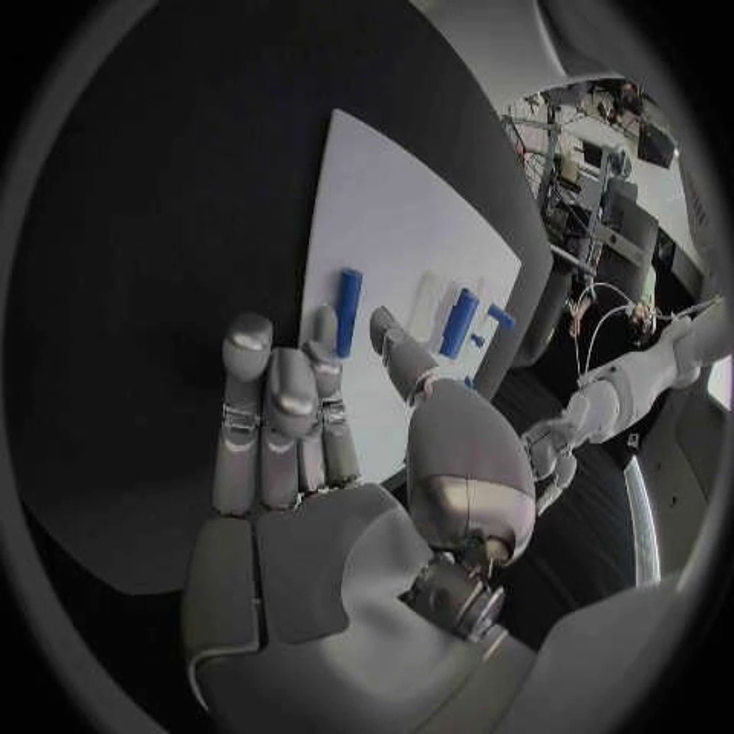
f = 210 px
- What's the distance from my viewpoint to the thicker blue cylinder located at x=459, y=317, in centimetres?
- ~18.8 cm
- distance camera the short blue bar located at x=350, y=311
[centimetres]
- ~12.3 cm
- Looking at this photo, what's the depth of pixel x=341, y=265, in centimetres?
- ~12.4 cm
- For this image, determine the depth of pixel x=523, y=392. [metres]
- ~1.827 m
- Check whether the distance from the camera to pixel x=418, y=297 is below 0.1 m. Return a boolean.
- false
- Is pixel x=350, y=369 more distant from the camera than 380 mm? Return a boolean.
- false
